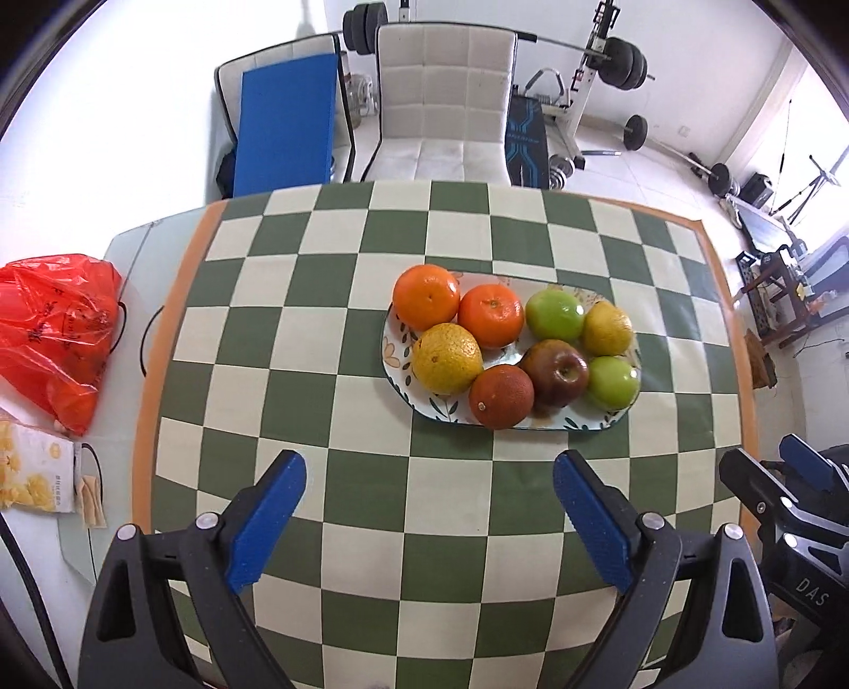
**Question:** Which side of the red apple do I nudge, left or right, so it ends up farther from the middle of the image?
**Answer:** left

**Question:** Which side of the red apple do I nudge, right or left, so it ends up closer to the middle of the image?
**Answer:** right

